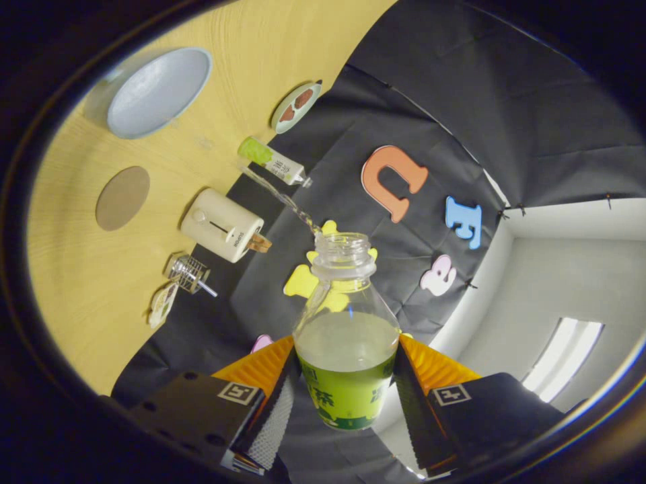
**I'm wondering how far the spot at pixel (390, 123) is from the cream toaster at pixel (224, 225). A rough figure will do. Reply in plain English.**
Roughly 807 millimeters.

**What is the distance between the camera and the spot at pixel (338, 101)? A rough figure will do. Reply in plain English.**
Somewhere near 697 millimeters.

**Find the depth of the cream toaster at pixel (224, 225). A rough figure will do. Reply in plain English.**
That's 439 millimeters.

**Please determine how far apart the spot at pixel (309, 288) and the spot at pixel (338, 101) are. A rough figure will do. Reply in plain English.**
My estimate is 883 millimeters.

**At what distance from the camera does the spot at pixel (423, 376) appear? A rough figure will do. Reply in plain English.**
Maybe 72 millimeters.

